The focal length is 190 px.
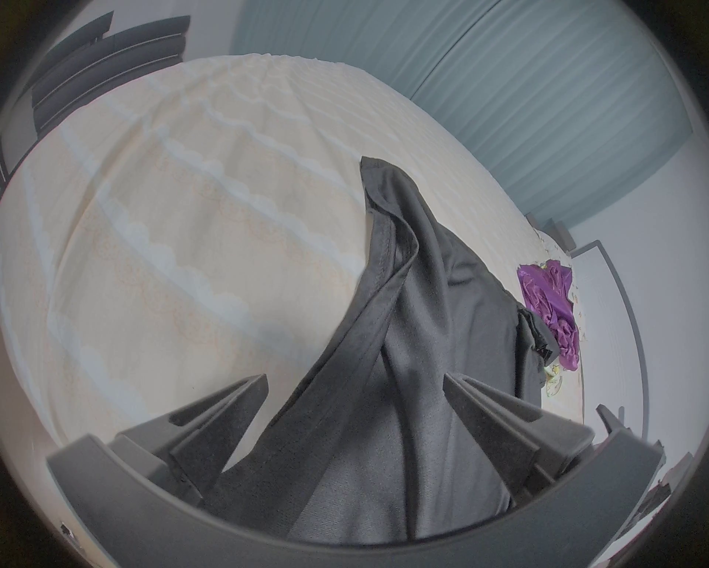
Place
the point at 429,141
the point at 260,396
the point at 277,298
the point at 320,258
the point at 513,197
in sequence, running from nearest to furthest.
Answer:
the point at 260,396 → the point at 277,298 → the point at 320,258 → the point at 429,141 → the point at 513,197

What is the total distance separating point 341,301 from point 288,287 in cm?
3.6

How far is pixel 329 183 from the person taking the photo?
169 millimetres

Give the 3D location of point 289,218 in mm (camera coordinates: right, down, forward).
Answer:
(-47, -48, 134)

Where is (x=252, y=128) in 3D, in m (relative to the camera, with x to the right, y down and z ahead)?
(-0.106, -0.165, 0.153)

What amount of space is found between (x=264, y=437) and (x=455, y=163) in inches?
27.03

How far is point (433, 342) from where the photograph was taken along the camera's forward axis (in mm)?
133

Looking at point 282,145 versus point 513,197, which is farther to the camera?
point 513,197

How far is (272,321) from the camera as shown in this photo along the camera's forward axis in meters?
0.104

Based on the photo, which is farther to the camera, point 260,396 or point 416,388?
point 416,388

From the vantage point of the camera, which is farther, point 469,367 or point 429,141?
point 429,141

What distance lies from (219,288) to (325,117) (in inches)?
11.22

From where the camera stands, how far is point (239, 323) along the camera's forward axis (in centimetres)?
9.5

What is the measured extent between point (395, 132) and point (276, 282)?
1.330 feet

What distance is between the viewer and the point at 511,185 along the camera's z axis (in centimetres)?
112.1

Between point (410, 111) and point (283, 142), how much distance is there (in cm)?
70.5

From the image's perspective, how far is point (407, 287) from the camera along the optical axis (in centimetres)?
15.2

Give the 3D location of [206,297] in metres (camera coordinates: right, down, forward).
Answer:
(-0.081, 0.008, 0.090)

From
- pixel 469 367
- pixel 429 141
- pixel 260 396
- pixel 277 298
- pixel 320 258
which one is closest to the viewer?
pixel 260 396

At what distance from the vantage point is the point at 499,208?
55.0 cm

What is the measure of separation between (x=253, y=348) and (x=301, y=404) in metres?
0.040

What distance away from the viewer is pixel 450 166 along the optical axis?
0.423 metres

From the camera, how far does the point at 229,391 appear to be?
66mm
